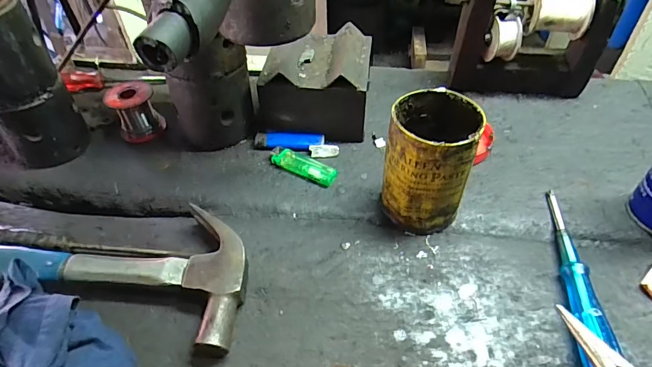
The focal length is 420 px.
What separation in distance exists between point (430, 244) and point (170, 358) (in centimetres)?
24.3

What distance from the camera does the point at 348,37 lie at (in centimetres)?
48.2

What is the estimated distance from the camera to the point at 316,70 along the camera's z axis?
0.466m

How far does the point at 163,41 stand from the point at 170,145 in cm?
33.9

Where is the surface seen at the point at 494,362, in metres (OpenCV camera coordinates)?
(0.129, 0.137, 0.318)

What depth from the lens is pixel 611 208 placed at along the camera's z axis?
41.4 cm

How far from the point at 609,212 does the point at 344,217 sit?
261 mm

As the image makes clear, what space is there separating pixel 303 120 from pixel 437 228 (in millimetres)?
193

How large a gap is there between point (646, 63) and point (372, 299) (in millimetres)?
702

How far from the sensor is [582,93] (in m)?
0.560

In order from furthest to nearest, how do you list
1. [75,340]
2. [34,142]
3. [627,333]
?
[34,142]
[627,333]
[75,340]

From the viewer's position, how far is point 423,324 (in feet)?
1.110

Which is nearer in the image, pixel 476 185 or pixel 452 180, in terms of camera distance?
pixel 452 180

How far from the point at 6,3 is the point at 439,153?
1.315 feet

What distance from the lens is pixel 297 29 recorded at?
0.352 meters

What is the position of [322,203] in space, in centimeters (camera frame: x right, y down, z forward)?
(-0.4, 2.1, 42.6)

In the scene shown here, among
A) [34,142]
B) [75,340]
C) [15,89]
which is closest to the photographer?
[75,340]

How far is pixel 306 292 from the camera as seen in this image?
0.361 metres

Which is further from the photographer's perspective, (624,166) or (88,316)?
(624,166)

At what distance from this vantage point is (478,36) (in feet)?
1.661

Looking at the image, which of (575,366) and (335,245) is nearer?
(575,366)

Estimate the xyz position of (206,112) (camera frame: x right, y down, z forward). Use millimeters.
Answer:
(-130, -77, 452)

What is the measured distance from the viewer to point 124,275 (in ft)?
1.169
